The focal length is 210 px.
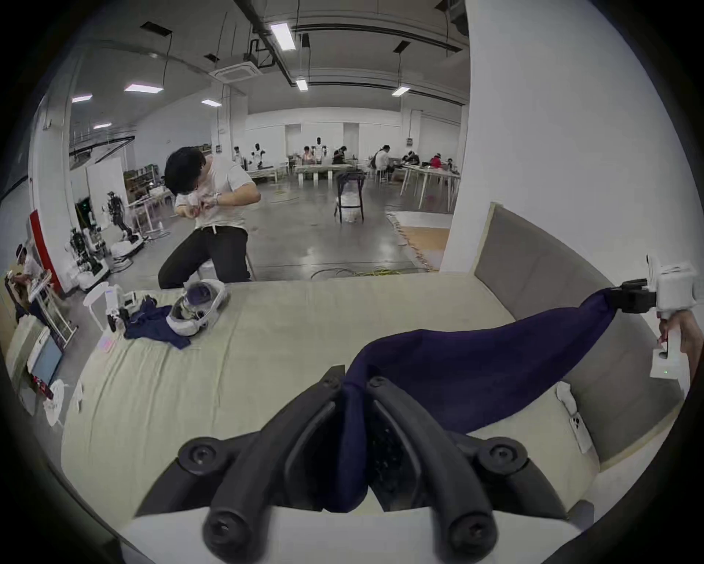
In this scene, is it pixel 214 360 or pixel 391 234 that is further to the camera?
pixel 391 234

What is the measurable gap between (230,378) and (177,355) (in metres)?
0.246

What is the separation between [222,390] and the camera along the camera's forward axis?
45.0cm

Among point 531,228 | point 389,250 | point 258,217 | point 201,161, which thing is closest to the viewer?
point 531,228

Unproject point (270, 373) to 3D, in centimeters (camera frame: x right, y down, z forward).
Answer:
(-22.7, 25.2, 52.0)

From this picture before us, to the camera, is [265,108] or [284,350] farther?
[265,108]

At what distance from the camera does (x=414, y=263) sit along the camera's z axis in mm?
2027

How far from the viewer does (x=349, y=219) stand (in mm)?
2898

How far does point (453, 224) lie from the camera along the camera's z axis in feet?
4.289

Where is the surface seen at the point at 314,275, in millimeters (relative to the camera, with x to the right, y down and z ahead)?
(-344, -67, 1873)

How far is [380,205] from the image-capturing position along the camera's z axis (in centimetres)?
388.5

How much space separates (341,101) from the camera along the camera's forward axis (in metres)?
4.957

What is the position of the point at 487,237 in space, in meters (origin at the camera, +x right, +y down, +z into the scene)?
(0.641, -0.218, 0.843)

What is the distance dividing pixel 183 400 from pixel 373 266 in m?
1.812

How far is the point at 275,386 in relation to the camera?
1.600ft

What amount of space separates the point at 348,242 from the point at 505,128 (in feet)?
6.499

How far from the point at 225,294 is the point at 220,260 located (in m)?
0.285

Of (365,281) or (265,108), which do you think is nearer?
(365,281)

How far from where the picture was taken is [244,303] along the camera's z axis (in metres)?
0.754

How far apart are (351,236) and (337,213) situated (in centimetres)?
95.3

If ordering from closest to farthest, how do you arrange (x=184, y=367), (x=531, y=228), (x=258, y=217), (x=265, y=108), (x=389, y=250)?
1. (x=184, y=367)
2. (x=531, y=228)
3. (x=389, y=250)
4. (x=258, y=217)
5. (x=265, y=108)

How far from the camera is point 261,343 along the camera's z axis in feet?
1.974

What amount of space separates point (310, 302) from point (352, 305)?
15.9cm
